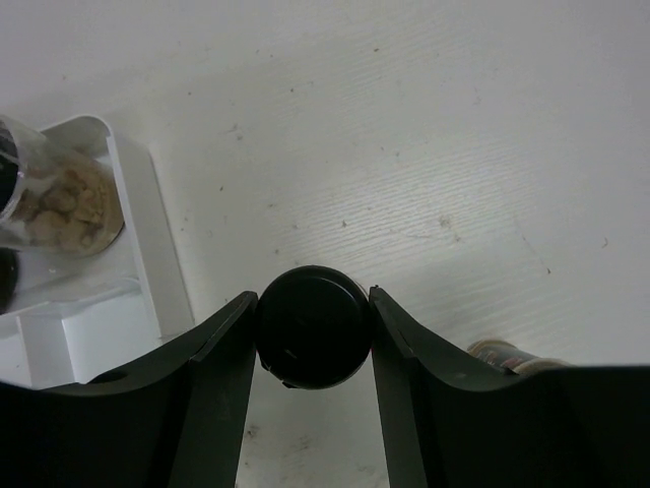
1. Who's closer to the camera, the spot at column 220, row 437 or the spot at column 390, row 157?
(a) the spot at column 390, row 157 (b) the spot at column 220, row 437
(b) the spot at column 220, row 437
2. What's farther from the viewpoint: the spot at column 178, row 33 or the spot at column 67, row 194?
(a) the spot at column 67, row 194 (b) the spot at column 178, row 33
(b) the spot at column 178, row 33
3. How far back from the lens is the spot at column 53, row 353?
(a) 159 millimeters (b) 107 millimeters (c) 354 millimeters (d) 237 millimeters
(d) 237 millimeters
4. Estimate the camera's range to the spot at column 332, row 164.
(a) 255 millimeters (b) 169 millimeters
(a) 255 millimeters
5. How far away from the viewer does the spot at column 420, row 470 sit?
(a) 144 millimeters (b) 34 millimeters (c) 70 millimeters
(c) 70 millimeters
